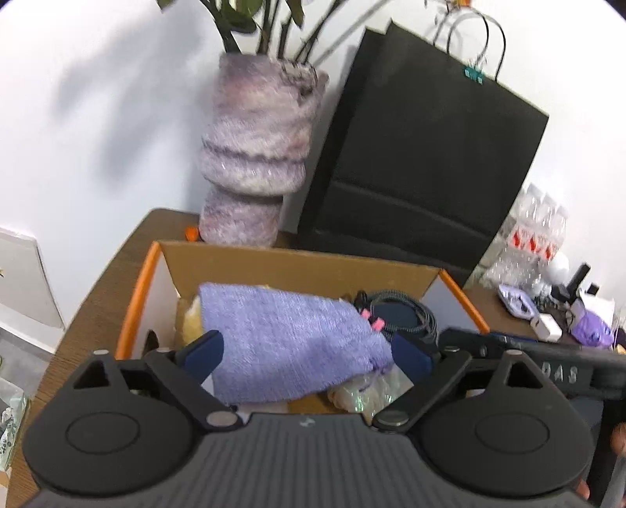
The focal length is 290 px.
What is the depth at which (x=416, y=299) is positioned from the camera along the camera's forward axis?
327mm

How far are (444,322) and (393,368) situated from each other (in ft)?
0.490

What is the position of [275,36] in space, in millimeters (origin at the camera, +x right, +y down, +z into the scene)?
(-32, -215, 218)

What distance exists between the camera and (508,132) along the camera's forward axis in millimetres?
275

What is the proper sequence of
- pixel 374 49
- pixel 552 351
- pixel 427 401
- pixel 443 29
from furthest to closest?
pixel 443 29 > pixel 374 49 > pixel 552 351 > pixel 427 401

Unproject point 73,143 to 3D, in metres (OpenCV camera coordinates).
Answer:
(-0.405, -0.202, 0.347)

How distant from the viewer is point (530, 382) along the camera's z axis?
6.7cm

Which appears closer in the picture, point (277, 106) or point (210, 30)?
point (277, 106)

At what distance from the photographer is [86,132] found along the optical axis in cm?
34.2

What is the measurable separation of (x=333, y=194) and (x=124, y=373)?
0.282 meters

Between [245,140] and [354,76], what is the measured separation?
0.150m

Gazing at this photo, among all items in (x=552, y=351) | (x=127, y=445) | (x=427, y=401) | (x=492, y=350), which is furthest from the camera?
(x=492, y=350)

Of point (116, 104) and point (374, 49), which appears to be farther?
point (116, 104)

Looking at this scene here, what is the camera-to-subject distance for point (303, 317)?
0.226 meters

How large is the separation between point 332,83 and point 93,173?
412mm

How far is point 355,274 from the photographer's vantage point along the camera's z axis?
1.008 feet

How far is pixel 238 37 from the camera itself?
251 mm

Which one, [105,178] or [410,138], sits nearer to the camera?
[410,138]

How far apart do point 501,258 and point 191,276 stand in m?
0.519

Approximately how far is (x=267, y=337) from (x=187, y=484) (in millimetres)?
162

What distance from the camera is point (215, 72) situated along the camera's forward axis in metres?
0.323

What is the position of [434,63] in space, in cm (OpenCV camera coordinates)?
(13.8, -21.8, 24.5)

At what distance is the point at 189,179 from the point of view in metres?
0.412
